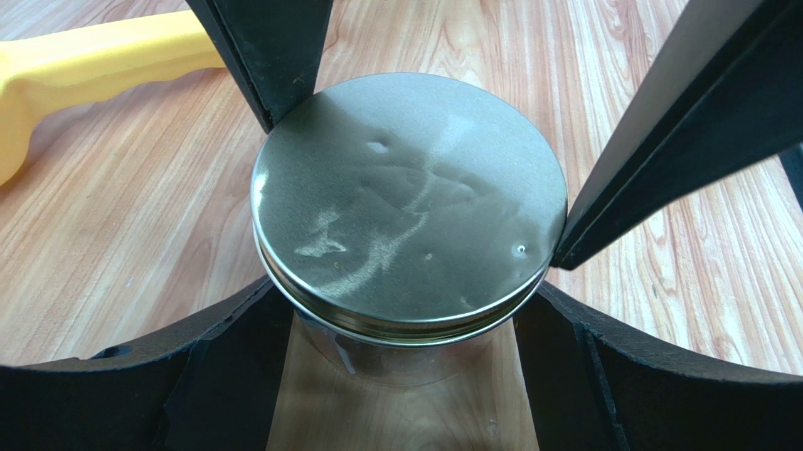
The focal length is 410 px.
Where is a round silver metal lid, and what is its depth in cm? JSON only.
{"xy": [408, 182], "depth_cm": 10.3}
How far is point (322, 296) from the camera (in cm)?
8.7
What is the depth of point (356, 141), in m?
0.109
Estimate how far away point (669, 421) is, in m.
0.060
